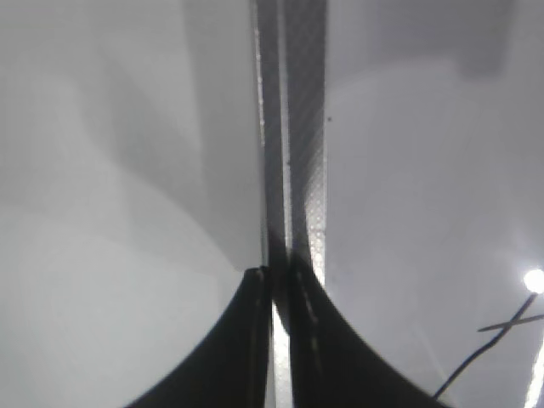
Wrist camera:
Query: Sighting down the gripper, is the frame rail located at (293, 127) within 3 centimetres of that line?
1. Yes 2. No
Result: 2
